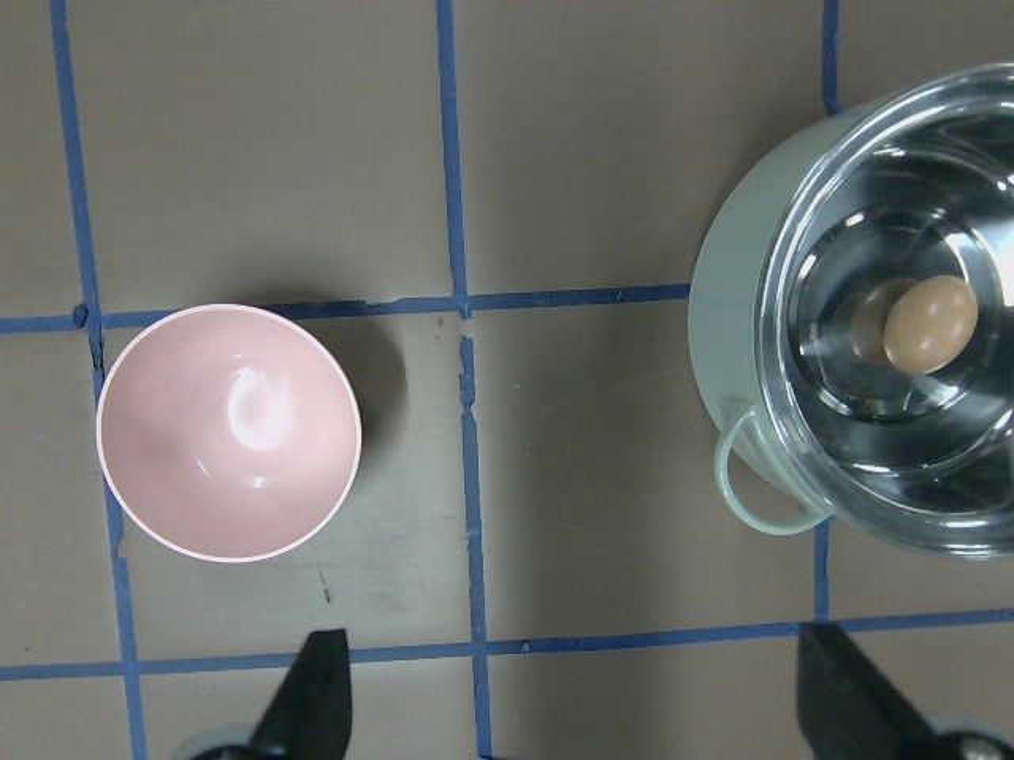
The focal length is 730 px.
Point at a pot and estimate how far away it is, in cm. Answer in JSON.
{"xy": [853, 285], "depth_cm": 44.9}
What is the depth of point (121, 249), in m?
0.469
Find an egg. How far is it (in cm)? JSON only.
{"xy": [930, 323], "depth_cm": 41.2}
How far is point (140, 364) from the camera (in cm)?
42.9
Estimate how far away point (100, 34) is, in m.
0.453
